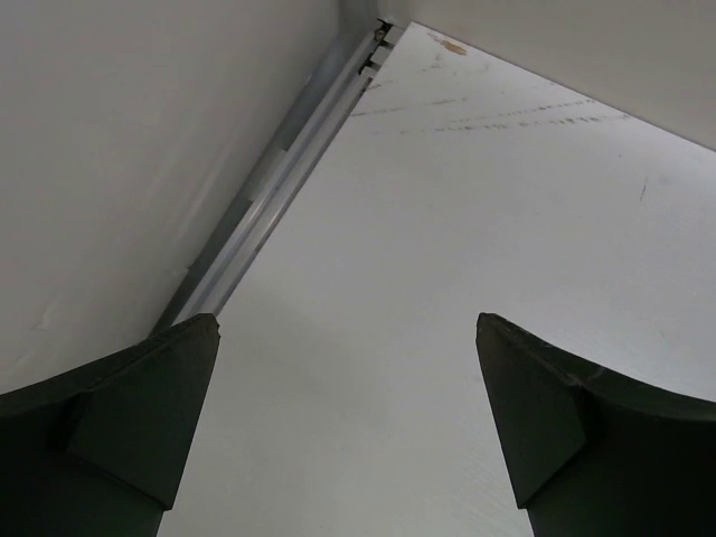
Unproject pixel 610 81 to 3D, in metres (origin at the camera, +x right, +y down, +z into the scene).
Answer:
(0.228, -0.177, 0.396)

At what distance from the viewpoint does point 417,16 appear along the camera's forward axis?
1.528 feet

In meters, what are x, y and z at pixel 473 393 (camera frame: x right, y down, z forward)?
(0.102, 0.107, 0.395)

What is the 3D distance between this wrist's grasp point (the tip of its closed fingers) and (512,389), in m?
0.059

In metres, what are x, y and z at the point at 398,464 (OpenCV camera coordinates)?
(0.034, 0.171, 0.392)

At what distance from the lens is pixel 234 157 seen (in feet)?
1.538

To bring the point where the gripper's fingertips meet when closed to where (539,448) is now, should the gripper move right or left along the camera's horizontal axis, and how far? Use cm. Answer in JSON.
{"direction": "right", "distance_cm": 4.6}

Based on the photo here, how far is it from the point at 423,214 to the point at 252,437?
0.273 metres

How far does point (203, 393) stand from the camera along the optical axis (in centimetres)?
14.0

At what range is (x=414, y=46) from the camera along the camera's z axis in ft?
1.547

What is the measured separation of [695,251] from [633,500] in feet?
1.367

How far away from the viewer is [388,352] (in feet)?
1.357

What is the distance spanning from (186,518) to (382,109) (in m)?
0.452

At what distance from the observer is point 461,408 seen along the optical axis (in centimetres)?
39.3

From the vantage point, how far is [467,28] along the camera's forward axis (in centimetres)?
44.1

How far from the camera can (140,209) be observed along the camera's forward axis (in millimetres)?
392

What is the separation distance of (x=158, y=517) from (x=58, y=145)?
0.284 meters

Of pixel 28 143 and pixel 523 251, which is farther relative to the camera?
pixel 523 251

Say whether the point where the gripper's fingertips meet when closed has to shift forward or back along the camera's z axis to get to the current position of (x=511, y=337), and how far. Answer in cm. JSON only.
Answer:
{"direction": "back", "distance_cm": 3.3}

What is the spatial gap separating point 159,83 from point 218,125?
8.7cm

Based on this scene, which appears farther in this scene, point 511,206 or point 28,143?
point 511,206

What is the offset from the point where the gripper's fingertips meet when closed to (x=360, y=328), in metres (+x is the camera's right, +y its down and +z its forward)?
(0.005, 0.035, 0.273)

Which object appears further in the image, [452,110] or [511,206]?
[452,110]

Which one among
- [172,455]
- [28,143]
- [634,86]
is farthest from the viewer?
[634,86]

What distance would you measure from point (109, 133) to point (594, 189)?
1.379 ft

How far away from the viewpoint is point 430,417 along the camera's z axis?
0.396 meters

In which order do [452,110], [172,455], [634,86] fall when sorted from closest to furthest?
[172,455]
[634,86]
[452,110]
